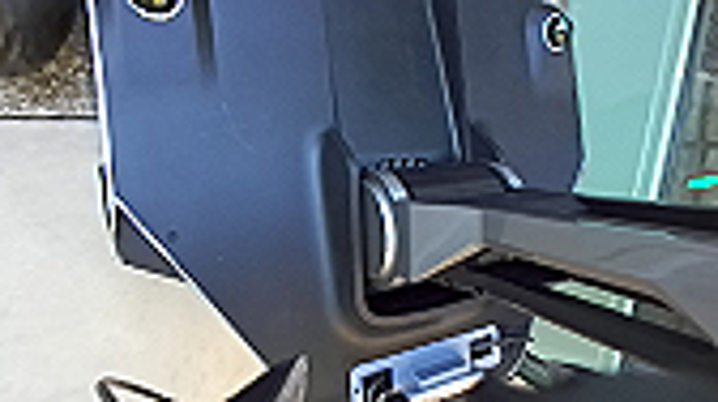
please estimate depth for the spot at [224, 104]
Give it in centimetres. Number only. 38.3
What's the camera depth reading for the spot at [177, 87]? Give it in centimetres. Number only. 37.0
The spot at [463, 310] vs the spot at [386, 245], which is nearer the lens? spot at [386, 245]
From the camera's point of view, is the spot at [44, 288] more than 40 centimetres away? Answer yes or no. Yes
how far is the spot at [177, 87] from the spot at [442, 267] in real life
Give it in centimetres. Number only. 29.5
Is the spot at [442, 267] less than 20 centimetres from the camera? Answer yes or no. No
